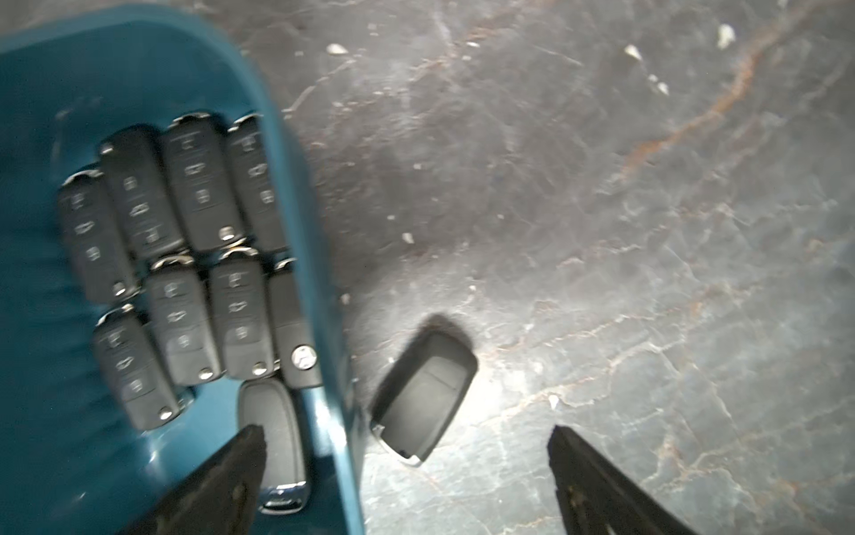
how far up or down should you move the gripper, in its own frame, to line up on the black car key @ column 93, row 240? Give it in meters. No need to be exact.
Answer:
Up: 0.03 m
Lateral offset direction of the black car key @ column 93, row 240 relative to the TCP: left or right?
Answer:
Left
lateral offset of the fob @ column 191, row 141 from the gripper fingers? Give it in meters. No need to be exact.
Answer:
Left: 0.12 m
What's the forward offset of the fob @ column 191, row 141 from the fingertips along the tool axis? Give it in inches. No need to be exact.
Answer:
4 in
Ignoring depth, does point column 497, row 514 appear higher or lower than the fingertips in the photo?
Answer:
Lower
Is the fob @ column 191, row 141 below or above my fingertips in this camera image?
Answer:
Above
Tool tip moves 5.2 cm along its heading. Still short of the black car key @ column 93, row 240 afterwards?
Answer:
Yep
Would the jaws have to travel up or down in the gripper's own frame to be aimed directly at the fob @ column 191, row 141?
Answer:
Up
